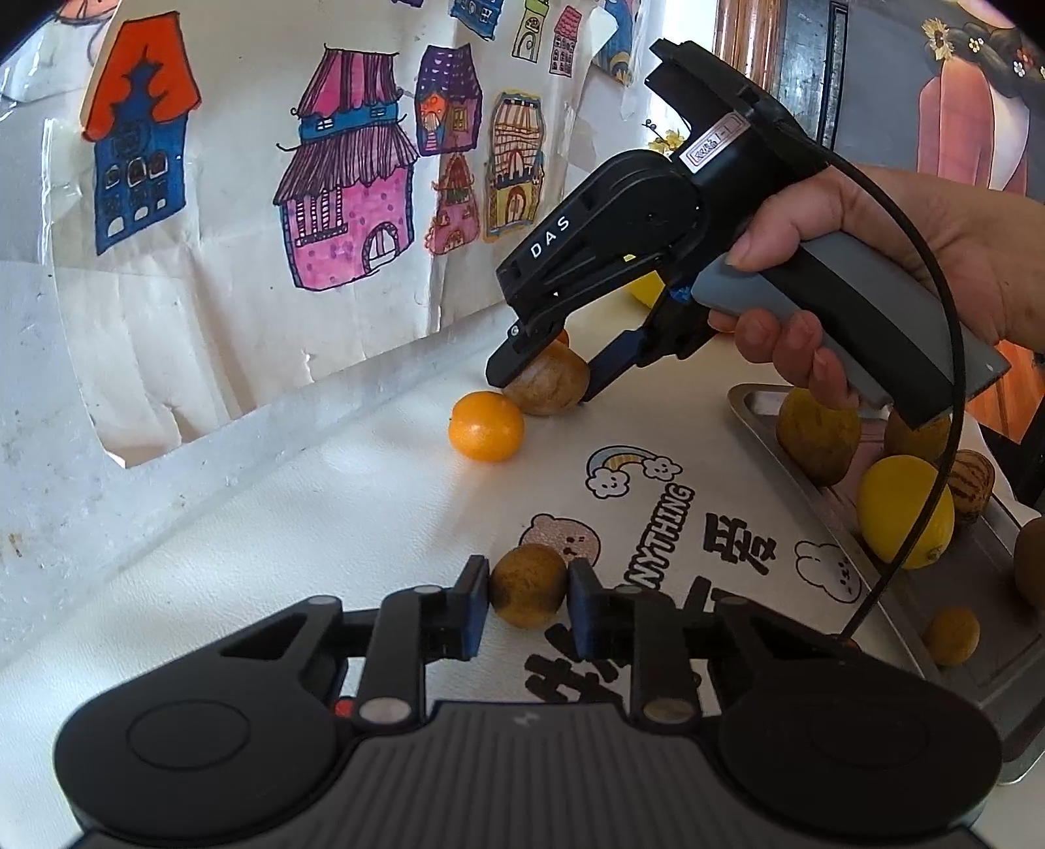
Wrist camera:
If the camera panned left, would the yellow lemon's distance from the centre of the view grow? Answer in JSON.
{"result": "yes"}
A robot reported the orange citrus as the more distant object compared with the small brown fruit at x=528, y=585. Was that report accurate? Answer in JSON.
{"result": "yes"}
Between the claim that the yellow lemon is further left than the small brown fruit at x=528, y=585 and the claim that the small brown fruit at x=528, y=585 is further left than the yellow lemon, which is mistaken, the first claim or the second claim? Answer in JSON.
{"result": "the first claim"}
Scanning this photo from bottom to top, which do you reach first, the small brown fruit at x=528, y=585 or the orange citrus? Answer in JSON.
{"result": "the small brown fruit"}
